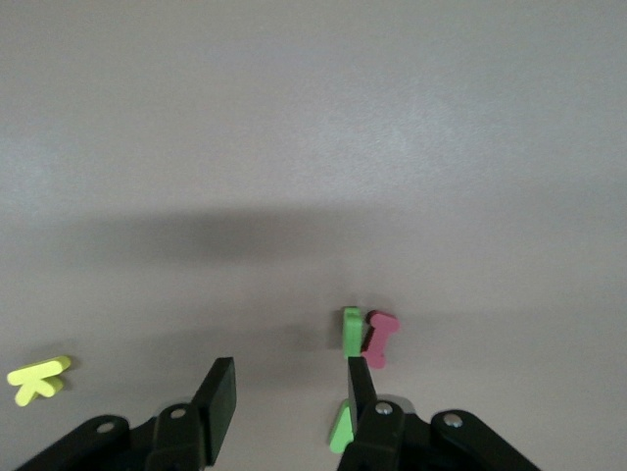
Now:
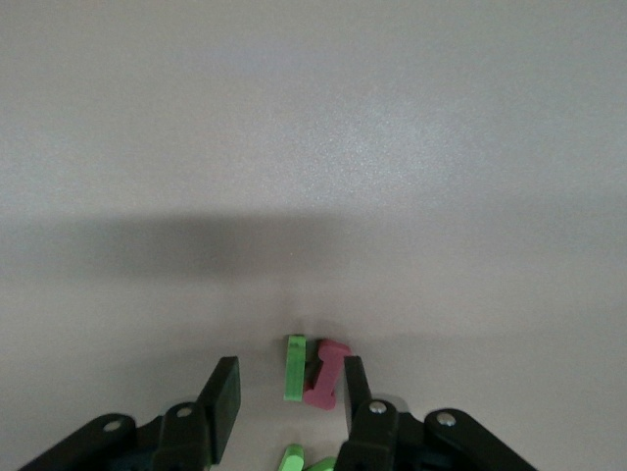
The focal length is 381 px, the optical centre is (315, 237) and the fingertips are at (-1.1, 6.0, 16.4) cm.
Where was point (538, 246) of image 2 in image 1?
[560, 228]
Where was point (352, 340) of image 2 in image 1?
[399, 311]
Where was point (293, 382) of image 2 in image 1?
[351, 344]
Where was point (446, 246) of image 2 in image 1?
[478, 229]
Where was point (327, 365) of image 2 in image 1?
[378, 331]
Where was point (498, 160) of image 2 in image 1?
[523, 153]
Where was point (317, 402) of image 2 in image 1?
[370, 362]
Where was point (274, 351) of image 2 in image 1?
[331, 320]
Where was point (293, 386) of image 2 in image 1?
[351, 347]
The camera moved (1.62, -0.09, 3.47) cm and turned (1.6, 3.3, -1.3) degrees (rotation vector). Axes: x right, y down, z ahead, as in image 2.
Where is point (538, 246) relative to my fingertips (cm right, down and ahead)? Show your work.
Same point in image 1: (560, 228)
Lens distortion: small
Without the rotation = (560, 228) rotated by (-1.6, -3.3, 1.3) degrees = (530, 244)
Parallax in x = 530 - 538 = -8 px, too small to triangulate
Depth ≈ 18.6 cm
Right of the camera = (x - centre x) * depth / focal length = (538 - 315) * 18.6 / 381 = 10.9 cm
Down from the camera = (y - centre y) * depth / focal length = (246 - 237) * 18.6 / 381 = 0.4 cm
Offset = (right, down, depth) - fingertips = (10.9, 0.4, 18.6) - (-1.1, 6.0, 16.4) = (12.0, -5.6, 2.2) cm
If I closed now, would that point be between the fingertips? no
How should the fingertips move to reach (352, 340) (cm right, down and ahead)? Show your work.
Same point in image 1: (399, 311)
Lens distortion: small
Without the rotation = (399, 311) rotated by (-1.6, -3.3, 1.3) degrees = (375, 323)
Parallax in x = 375 - 352 = 23 px
Pixels from centre = 375 - 315 = 60 px
Depth = (focal length * move right - pixels from centre * move ahead) / parallax = (381 * 1.62 - 60 * 3.47) / 23 = (617.22 - 208.2) / 23 = 409.02 / 23 = 17.8 cm
Right of the camera = (x - centre x) * depth / focal length = (352 - 315) * 17.8 / 381 = 1.7 cm
Down from the camera = (y - centre y) * depth / focal length = (340 - 237) * 17.8 / 381 = 4.8 cm
Offset = (right, down, depth) - fingertips = (1.7, 4.8, 17.8) - (-1.1, 6.0, 16.4) = (2.8, -1.2, 1.4) cm
If I closed now, would that point be between the fingertips? no
